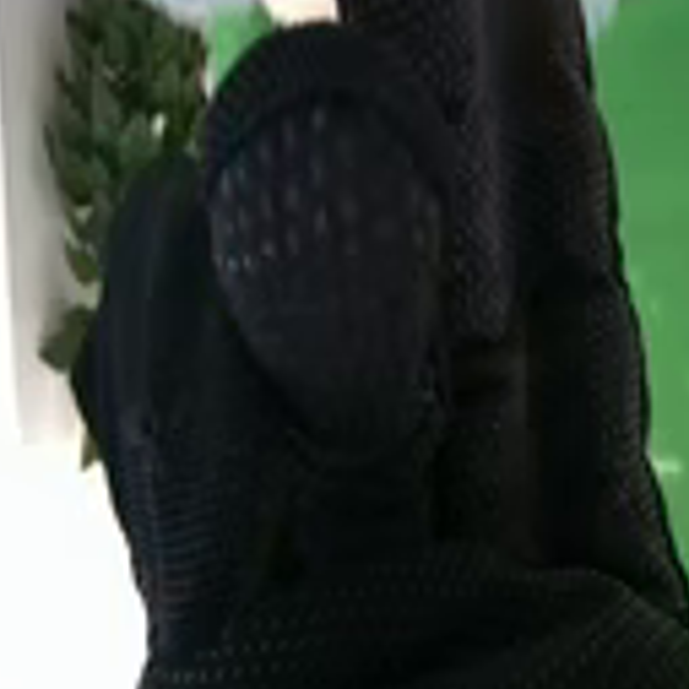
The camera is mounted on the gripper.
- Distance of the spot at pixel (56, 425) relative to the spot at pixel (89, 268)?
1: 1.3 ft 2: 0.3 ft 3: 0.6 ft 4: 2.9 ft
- 1: 1.3 ft
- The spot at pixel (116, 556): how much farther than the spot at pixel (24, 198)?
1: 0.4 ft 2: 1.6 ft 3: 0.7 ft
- 2: 1.6 ft
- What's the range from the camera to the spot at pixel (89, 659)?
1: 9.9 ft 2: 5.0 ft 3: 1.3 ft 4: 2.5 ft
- 1: 9.9 ft
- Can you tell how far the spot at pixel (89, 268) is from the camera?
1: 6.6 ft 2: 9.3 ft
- 2: 9.3 ft
